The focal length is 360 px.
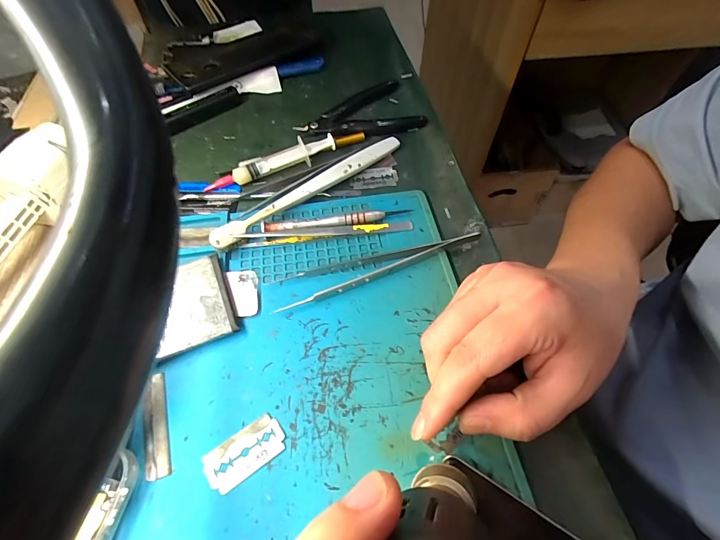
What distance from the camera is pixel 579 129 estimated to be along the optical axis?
1153mm

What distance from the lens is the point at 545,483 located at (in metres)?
0.191

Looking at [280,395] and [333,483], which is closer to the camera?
[333,483]

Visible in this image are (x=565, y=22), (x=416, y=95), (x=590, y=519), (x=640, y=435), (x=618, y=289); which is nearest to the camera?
(x=590, y=519)

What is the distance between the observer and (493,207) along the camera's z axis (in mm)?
1162

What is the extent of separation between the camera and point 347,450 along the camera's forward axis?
196 mm

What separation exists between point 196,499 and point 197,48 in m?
0.461

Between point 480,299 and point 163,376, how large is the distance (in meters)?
0.190

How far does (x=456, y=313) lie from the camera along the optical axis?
18.0 centimetres

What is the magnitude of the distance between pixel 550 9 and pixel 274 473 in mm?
763

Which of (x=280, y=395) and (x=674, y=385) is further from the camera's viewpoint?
(x=674, y=385)

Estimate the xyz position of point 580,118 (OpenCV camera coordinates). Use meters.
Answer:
(0.730, -0.501, 1.186)

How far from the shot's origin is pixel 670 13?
658 millimetres

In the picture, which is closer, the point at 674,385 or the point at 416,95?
the point at 674,385

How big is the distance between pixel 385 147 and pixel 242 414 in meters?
0.245

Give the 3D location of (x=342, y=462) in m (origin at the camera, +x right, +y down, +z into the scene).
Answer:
(-0.009, 0.103, 0.193)

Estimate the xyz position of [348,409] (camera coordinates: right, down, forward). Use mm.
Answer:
(-7, 81, 208)

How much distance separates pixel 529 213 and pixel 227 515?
1.257 meters

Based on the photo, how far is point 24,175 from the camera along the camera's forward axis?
0.251 m

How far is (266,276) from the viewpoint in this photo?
0.843ft

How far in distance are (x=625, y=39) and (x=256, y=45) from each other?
699 millimetres

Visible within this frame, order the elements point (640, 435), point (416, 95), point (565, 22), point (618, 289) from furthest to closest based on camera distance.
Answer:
point (565, 22) → point (416, 95) → point (640, 435) → point (618, 289)

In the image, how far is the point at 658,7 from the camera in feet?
2.121
